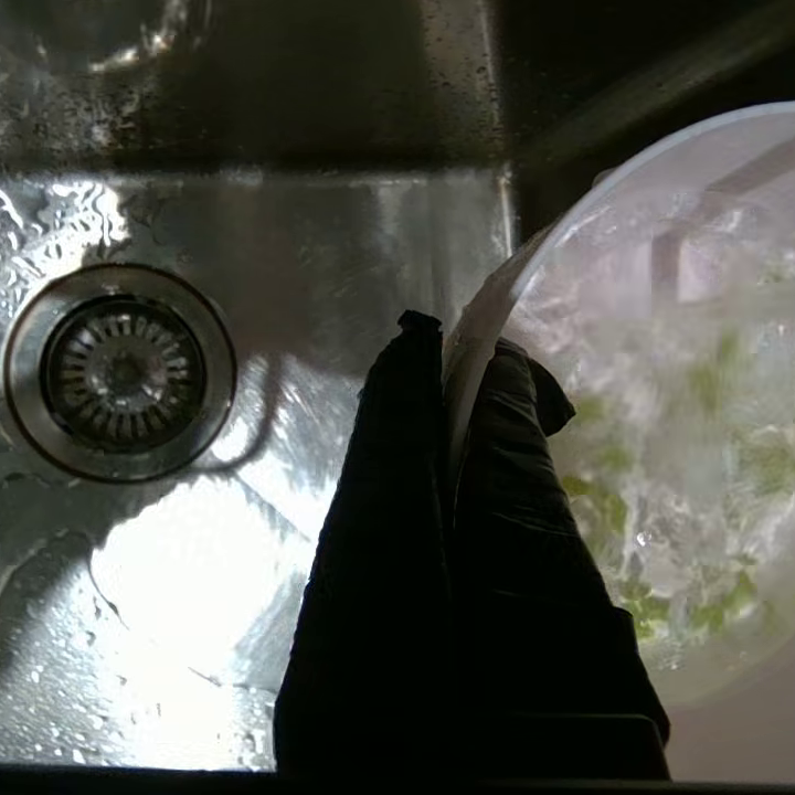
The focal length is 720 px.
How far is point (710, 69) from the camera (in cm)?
26.0
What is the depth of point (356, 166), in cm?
39.5
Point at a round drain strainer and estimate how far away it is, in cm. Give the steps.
Location: (120, 366)
Edge pixels: (6, 373), (234, 373)
Span in the image = 234 − 6 = 228 px
Actual span ≈ 11.4 cm
Depth = focal length × actual span / span in the image = 720 × 11.4 / 228 = 36.0 cm
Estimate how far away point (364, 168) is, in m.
0.399
